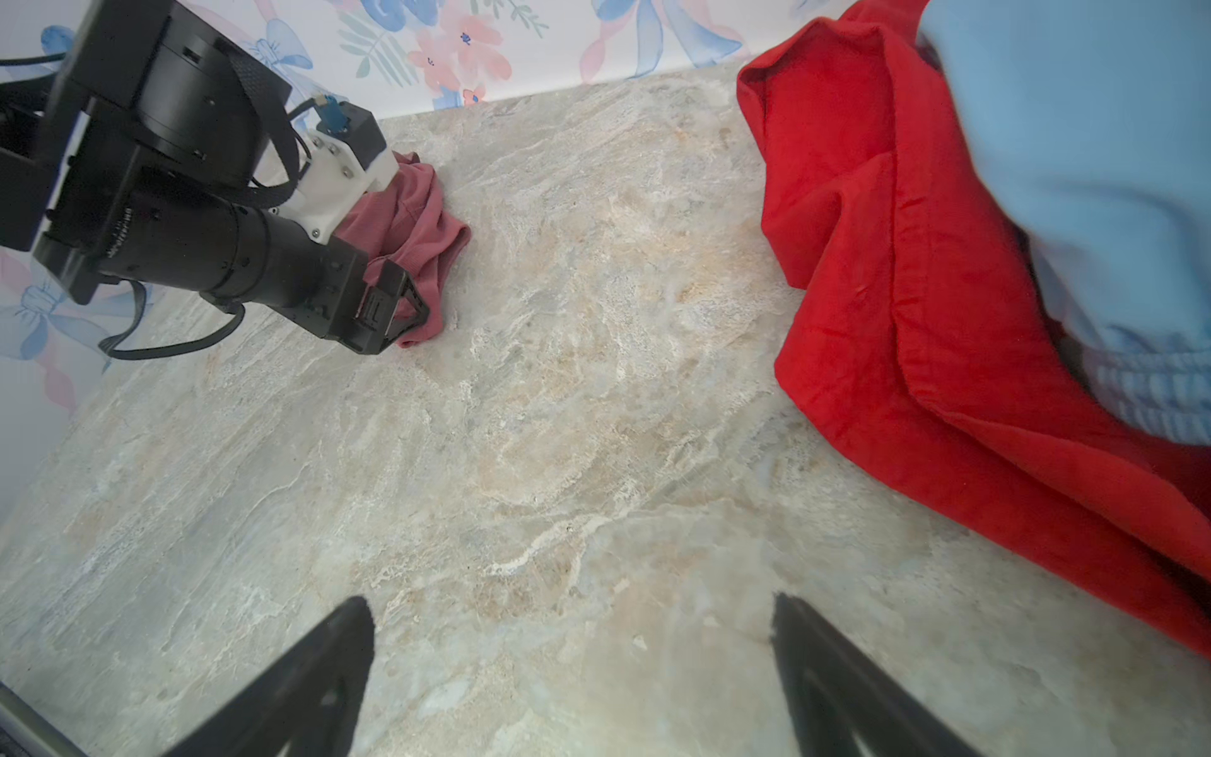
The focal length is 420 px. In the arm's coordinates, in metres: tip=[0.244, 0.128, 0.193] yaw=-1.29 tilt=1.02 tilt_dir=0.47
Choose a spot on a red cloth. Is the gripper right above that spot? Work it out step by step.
Red cloth: pixel (918, 366)
Where the gripper would land: (664, 631)
Offset right in the image ≈ 0.158 m
Offset up in the image ≈ 0.118 m
Image right, in the arm's axes = (cos(yaw), sin(yaw)) = (cos(-1.29), sin(-1.29)) = (0.277, -0.961)
Image up, in the arm's axes = (-sin(yaw), cos(yaw)) = (0.961, 0.277)
Move = offset right × image right + offset up × image up = 0.158 × (0.277, -0.961) + 0.118 × (0.961, 0.277) = (0.157, -0.119) m
Target = tip + move = (0.244, 0.128) + (0.157, -0.119) = (0.401, 0.009) m
Distance to move = √(0.157² + (-0.119)²) = 0.197 m
Lined up (within 0.02 m)? 0.197 ≥ 0.02, so no
